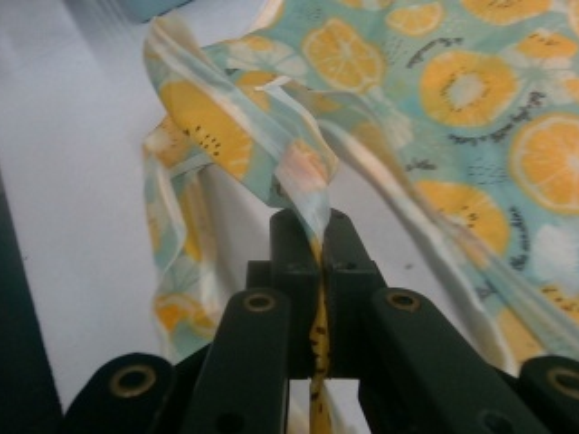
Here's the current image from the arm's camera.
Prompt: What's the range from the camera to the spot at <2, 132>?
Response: 0.233 m

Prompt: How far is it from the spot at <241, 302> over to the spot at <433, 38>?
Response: 0.210 m

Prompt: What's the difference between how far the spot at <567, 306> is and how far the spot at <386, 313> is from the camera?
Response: 0.086 m

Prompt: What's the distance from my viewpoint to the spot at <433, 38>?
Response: 0.223 m

